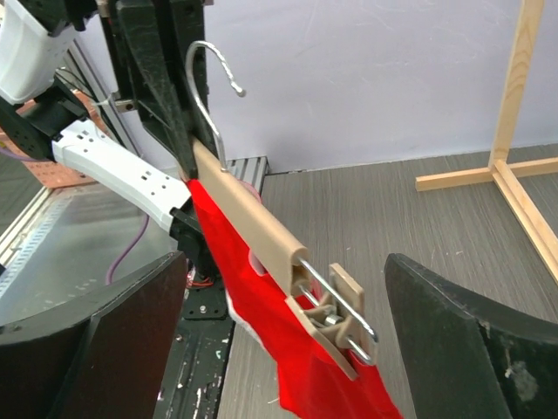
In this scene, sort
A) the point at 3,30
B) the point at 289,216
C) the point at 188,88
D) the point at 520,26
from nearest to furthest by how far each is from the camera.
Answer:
the point at 188,88
the point at 3,30
the point at 520,26
the point at 289,216

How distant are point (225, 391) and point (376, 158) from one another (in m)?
0.56

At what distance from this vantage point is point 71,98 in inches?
21.73

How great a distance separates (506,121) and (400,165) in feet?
0.67

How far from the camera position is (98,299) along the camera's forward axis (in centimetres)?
9.6

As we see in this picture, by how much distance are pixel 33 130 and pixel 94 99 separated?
0.32 meters

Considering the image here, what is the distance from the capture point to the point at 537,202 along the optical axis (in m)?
0.59

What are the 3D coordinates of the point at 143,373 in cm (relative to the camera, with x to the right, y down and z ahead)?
(-3.8, 4.7, 10.7)

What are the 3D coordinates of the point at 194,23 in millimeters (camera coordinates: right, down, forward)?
(-59, -131, 267)

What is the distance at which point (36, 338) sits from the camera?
66 millimetres

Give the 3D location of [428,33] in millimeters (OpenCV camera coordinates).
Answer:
(259, -303, 642)

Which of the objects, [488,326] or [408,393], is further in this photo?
[408,393]

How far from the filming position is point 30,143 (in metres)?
0.52

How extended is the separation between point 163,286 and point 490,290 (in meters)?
0.50

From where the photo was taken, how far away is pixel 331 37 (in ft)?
2.18

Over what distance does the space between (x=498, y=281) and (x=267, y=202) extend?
0.42 meters

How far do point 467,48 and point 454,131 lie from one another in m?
0.17

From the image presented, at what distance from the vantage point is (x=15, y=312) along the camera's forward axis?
66.8 cm

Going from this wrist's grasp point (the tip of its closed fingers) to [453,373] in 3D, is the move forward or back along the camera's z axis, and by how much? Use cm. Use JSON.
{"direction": "back", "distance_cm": 6.2}

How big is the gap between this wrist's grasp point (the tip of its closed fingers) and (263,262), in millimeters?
46

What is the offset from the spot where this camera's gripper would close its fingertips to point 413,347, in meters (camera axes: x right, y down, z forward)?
(0.040, 0.023, -0.034)

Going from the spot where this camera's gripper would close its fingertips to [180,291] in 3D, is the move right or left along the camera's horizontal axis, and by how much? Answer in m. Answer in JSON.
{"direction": "left", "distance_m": 0.039}

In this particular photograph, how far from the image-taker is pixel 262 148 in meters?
0.84

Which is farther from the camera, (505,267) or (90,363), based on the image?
(505,267)

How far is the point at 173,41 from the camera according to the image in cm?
27.2

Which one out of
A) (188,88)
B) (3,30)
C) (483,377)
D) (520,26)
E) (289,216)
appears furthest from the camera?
(289,216)
